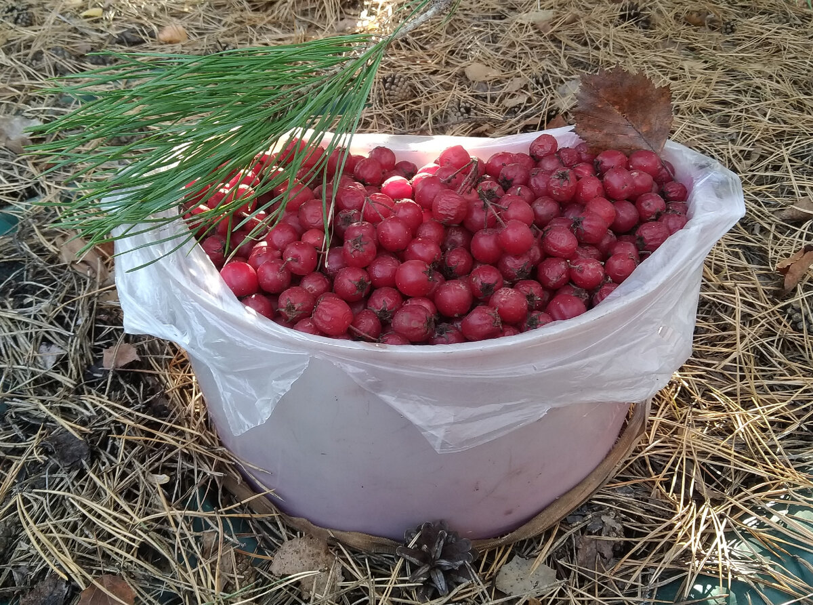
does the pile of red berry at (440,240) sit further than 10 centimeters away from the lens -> yes
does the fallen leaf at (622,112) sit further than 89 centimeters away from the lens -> no
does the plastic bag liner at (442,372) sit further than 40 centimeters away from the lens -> no
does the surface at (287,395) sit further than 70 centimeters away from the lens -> no
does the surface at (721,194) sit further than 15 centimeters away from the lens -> yes
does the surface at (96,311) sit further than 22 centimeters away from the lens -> yes
